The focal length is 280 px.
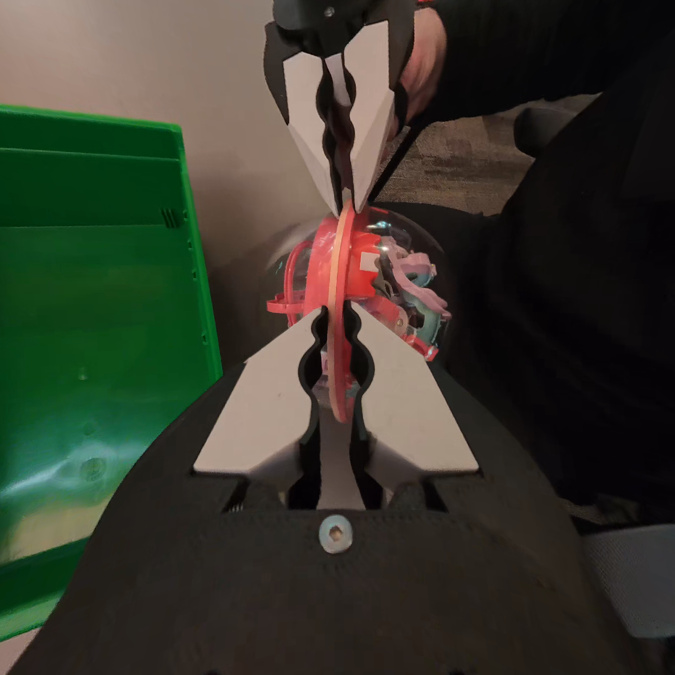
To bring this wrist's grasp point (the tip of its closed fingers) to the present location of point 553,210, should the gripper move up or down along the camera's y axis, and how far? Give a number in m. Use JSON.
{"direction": "up", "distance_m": 0.120}

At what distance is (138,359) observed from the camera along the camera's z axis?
0.797 ft

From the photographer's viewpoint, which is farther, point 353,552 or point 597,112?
point 597,112

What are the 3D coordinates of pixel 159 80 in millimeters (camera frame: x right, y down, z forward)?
(-188, -271, 299)

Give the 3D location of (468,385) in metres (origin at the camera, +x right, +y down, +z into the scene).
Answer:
(0.177, 0.066, 0.384)

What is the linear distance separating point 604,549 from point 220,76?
2.091 feet

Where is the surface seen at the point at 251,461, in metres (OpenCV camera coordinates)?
(-0.020, 0.028, 0.065)

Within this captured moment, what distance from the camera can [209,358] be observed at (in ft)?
0.706

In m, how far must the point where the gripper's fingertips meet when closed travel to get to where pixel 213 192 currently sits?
0.236

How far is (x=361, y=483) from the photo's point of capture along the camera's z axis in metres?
0.281

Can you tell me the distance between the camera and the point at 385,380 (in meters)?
0.087

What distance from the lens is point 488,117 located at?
161.7 cm

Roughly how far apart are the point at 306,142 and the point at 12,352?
0.884ft

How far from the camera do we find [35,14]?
27.3 centimetres

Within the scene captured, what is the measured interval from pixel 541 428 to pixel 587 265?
20.6 cm

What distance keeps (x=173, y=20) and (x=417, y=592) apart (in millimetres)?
518

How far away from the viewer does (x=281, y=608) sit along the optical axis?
0.135 ft

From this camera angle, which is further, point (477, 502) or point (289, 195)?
point (289, 195)

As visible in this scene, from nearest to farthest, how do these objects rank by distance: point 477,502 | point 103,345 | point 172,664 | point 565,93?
point 172,664 < point 477,502 < point 103,345 < point 565,93

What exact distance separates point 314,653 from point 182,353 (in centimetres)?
25.8

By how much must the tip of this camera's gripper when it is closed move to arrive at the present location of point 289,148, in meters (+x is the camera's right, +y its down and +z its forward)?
(-0.057, -0.206, 0.181)

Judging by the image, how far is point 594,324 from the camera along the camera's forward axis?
0.261 meters

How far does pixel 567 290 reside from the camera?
279mm

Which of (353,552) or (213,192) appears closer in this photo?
(353,552)

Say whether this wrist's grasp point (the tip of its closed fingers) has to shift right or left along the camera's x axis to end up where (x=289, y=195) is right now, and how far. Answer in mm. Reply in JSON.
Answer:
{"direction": "left", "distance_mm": 54}

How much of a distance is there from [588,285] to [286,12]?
1.046ft

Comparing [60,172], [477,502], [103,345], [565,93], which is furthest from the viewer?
[565,93]
